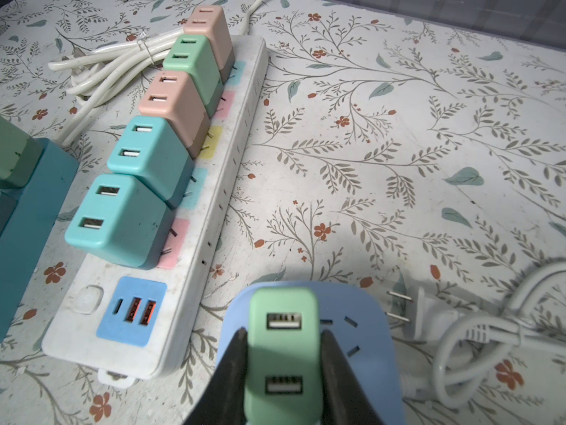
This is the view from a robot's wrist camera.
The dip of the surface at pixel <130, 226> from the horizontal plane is 86 degrees.
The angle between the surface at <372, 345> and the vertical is 84 degrees.
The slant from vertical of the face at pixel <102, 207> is 89 degrees.
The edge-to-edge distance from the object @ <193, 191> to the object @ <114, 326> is 5 centimetres.
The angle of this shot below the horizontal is 64 degrees.
